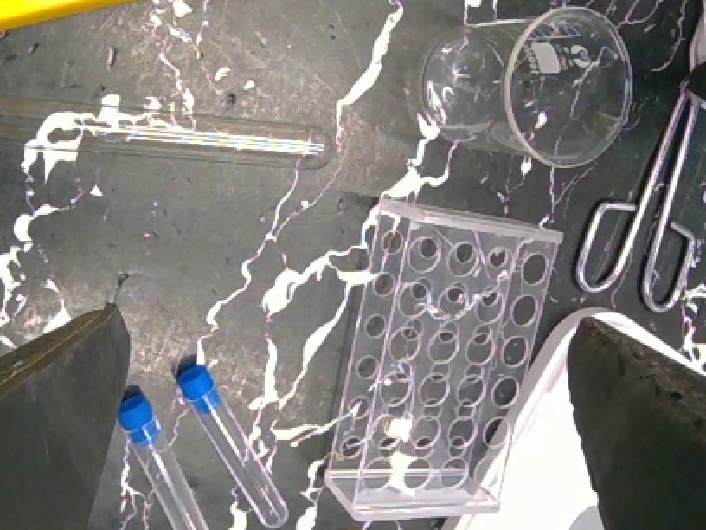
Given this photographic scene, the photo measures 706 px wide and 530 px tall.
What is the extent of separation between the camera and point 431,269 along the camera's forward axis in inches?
13.40

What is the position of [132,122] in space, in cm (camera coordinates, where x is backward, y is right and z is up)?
(-27.6, -8.2, 5.3)

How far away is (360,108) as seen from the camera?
31.2 centimetres

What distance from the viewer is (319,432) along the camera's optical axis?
1.108 feet

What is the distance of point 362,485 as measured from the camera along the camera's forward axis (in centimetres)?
33.7

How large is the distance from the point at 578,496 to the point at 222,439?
0.195m

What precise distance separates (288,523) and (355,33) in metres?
0.217

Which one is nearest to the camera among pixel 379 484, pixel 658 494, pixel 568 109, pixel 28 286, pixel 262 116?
pixel 658 494

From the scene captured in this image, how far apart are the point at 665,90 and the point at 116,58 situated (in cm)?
26.9

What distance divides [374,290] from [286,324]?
0.042 meters

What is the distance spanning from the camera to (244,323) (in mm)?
312

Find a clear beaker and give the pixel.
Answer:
(533, 87)

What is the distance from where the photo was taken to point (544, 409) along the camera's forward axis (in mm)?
375

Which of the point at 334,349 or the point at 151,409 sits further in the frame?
the point at 334,349

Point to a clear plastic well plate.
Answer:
(438, 355)

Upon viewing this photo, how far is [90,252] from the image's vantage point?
28.0 cm

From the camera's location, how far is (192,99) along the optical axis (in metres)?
0.283

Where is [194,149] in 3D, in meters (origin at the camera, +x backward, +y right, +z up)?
(-0.287, -0.061, 0.044)

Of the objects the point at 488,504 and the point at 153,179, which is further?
the point at 488,504
